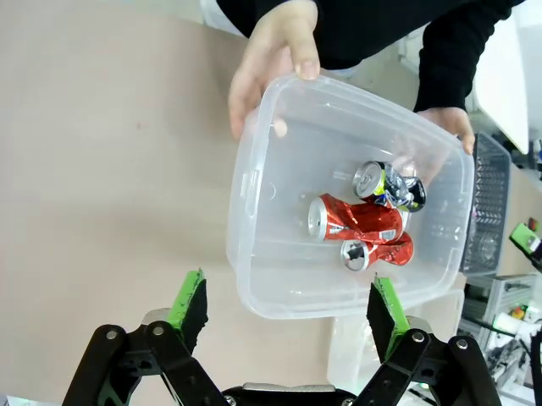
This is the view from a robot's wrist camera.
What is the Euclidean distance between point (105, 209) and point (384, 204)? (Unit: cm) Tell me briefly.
Taking depth into account, point (105, 209) and point (384, 204) are 34.9 cm apart.
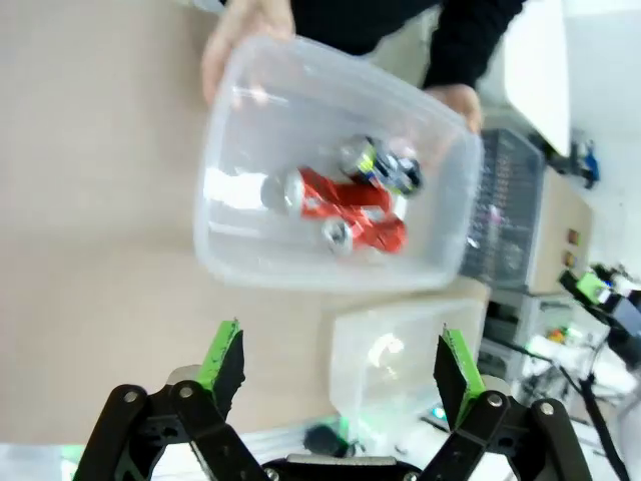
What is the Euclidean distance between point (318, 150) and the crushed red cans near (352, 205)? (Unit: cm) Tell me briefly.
Taking depth into account, point (318, 150) and the crushed red cans near (352, 205) are 7.3 cm apart.
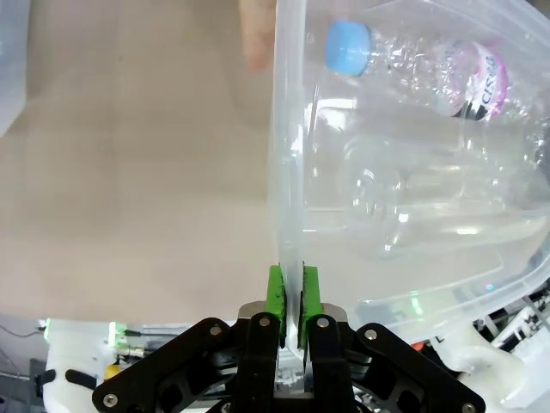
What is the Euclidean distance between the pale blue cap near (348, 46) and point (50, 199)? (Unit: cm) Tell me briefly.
Taking depth into account, the pale blue cap near (348, 46) and point (50, 199) are 30.1 cm apart.
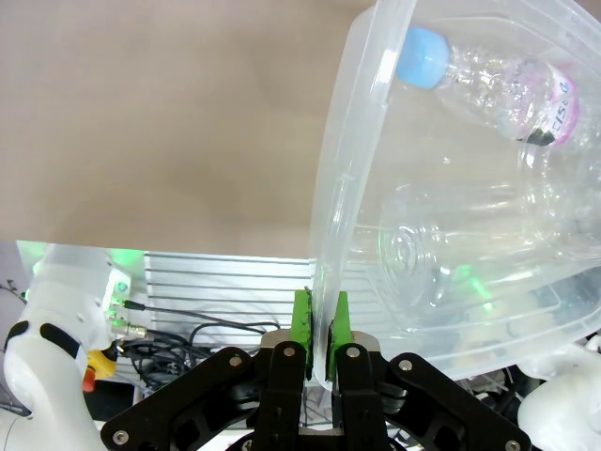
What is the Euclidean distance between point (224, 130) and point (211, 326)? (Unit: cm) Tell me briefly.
Taking depth into account, point (224, 130) and point (211, 326) are 42.3 cm apart.
